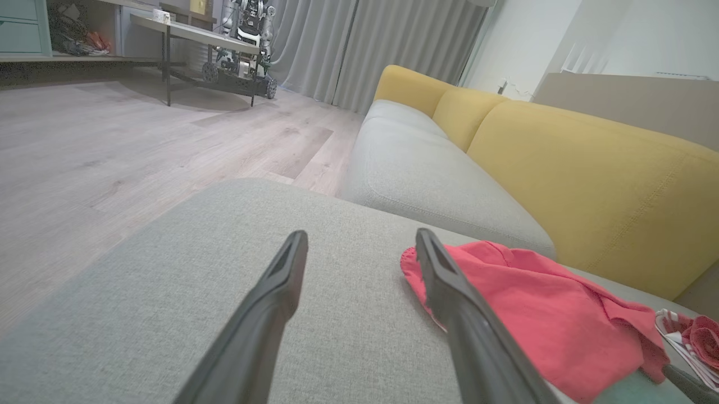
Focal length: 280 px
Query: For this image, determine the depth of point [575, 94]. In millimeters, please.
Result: 1337 millimeters
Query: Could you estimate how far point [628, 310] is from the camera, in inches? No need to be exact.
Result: 11 inches
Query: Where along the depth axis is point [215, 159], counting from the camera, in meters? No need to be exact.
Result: 1.27 meters
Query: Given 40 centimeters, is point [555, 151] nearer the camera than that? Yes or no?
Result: No
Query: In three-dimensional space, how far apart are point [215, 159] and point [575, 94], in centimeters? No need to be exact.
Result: 178 centimeters
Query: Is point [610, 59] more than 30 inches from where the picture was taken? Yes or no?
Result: Yes
